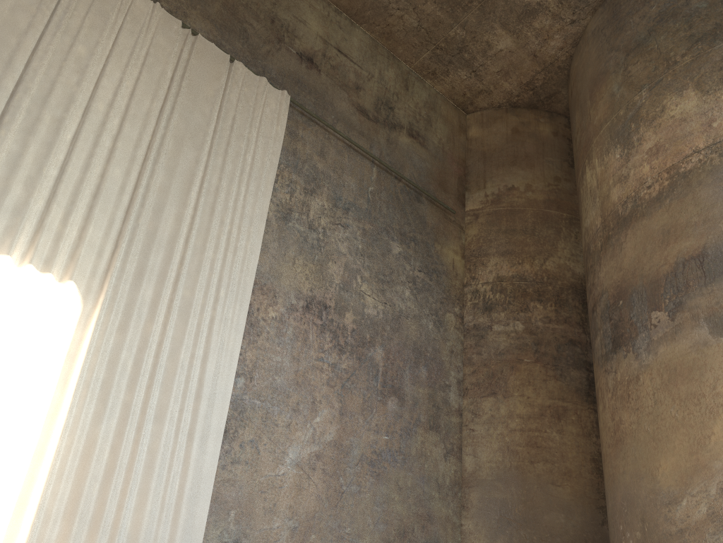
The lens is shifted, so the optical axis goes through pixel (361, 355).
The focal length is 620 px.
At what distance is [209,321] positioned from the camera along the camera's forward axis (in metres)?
7.08

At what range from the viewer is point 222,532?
6.54 m

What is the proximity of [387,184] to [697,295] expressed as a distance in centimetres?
512

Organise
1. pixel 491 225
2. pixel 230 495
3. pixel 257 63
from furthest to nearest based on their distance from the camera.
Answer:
pixel 491 225
pixel 257 63
pixel 230 495

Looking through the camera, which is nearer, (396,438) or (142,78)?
(142,78)

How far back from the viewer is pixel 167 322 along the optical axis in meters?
6.67

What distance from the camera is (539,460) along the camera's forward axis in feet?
29.7

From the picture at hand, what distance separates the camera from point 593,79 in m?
10.1

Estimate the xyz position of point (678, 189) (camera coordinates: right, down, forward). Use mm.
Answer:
(3963, -2066, 7748)

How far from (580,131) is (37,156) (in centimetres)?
829

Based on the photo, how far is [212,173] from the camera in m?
7.75

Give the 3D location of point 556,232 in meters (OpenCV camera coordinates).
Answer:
(3.46, -2.18, 11.01)

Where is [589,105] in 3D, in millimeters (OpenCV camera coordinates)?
(3724, -4068, 10117)

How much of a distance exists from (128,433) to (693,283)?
639 cm

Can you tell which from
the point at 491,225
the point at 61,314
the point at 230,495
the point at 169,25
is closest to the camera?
the point at 61,314

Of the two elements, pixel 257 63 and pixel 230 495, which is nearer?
pixel 230 495

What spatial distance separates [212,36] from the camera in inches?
343

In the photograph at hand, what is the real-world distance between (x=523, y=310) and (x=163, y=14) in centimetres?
675

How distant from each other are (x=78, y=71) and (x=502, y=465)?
24.3 feet

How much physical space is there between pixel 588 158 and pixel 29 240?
812 centimetres

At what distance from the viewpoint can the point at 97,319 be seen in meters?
6.14

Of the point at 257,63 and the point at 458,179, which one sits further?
the point at 458,179

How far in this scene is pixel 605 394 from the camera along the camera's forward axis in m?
8.33
